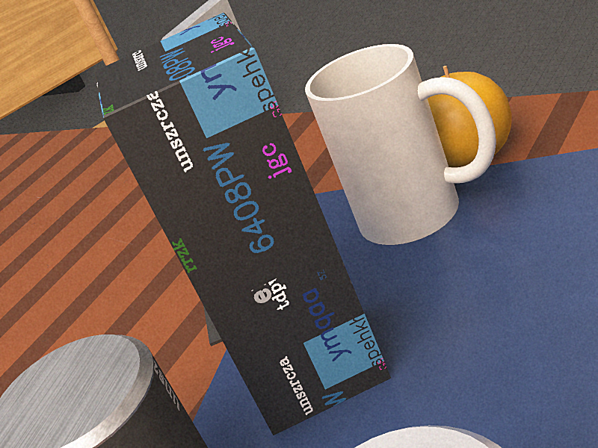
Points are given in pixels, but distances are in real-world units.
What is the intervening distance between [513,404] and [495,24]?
2275 mm

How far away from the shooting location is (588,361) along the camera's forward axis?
410 millimetres

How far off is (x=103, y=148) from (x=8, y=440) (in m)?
0.562

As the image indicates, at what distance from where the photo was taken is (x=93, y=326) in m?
0.595

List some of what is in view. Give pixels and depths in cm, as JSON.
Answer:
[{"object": "mug", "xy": [393, 141], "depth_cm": 50.7}]

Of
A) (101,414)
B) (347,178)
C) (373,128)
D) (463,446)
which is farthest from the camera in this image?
(347,178)

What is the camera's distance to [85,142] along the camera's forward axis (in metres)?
0.899

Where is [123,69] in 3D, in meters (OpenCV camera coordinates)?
(-0.079, -0.070, 0.391)

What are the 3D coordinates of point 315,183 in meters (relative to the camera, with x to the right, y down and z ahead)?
(0.013, -0.031, 0.650)

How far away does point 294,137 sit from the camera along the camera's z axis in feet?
2.388

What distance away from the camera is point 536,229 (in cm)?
50.8

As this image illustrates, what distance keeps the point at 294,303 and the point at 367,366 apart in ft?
0.189

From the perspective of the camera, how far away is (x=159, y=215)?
374mm

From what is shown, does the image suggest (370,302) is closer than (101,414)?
No

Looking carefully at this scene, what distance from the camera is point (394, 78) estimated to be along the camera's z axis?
49.2 cm

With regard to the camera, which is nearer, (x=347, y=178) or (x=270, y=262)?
(x=270, y=262)

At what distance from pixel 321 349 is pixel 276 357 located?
0.074ft

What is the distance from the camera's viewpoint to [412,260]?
0.526 meters
